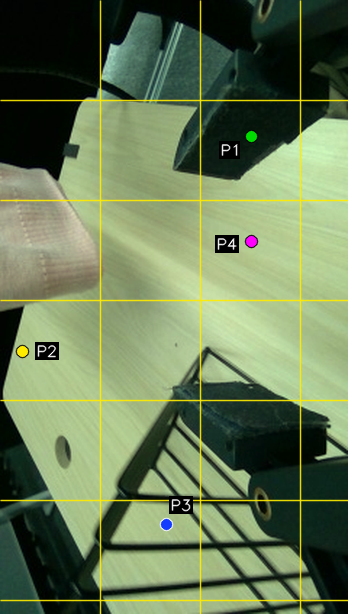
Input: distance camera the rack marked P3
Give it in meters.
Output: 0.352 meters
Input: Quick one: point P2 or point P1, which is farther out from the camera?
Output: point P2
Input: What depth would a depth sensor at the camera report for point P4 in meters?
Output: 0.297 meters
